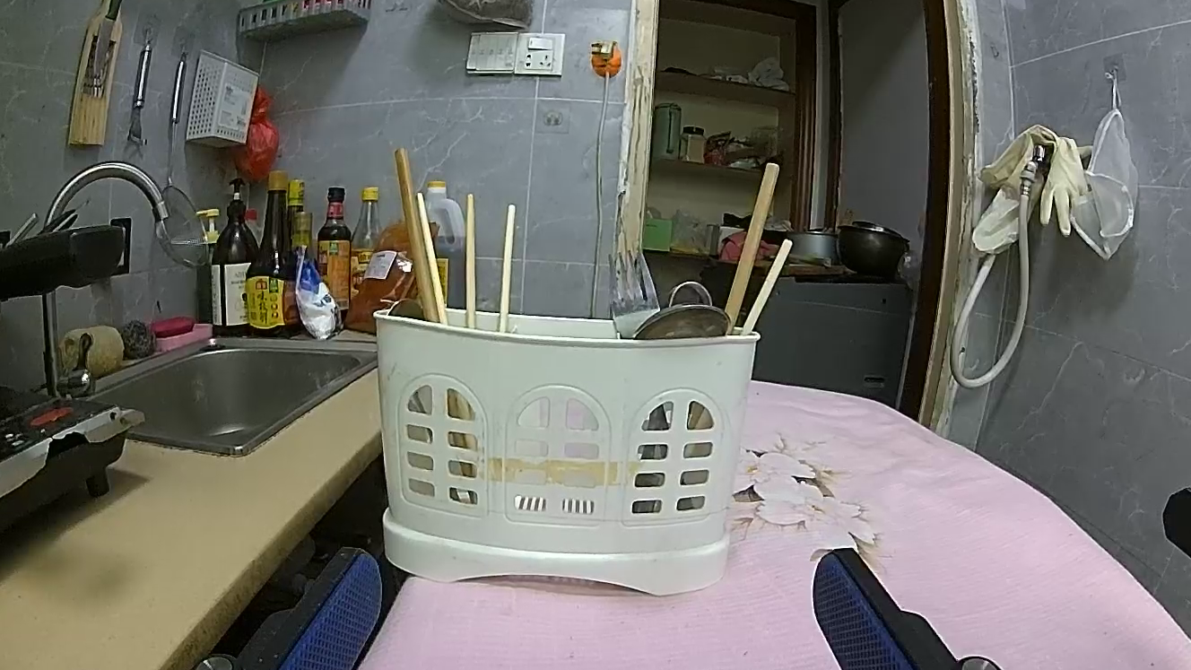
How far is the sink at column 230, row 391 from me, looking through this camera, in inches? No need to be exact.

28 in

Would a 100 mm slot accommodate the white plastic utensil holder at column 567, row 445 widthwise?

No

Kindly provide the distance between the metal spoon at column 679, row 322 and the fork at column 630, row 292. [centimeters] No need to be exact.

7 cm

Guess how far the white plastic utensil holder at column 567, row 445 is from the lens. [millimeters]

241 mm

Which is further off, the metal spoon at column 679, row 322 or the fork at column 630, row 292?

The fork

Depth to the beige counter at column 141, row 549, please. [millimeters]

220 mm

